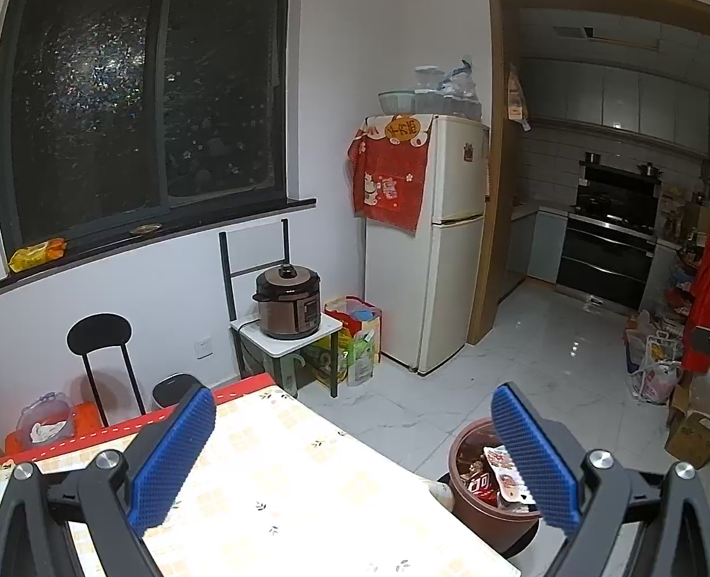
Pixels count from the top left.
Q1. Tell me how far into the scene the table located at [265, 499] sits, measured from the camera.
A1. Close to 44.7 cm.

Q2. Can you tell me which is farther away, pixel [362, 496] or pixel [446, 55]?
A2. It's pixel [446, 55].

Q3. Could you work out the distance between the table located at [265, 499] and pixel [642, 175]?
A3. That's roughly 370.4 cm.

Q4. What distance is there between pixel [472, 469] and pixel [446, 55]?
A4. Roughly 205.0 cm in a straight line.

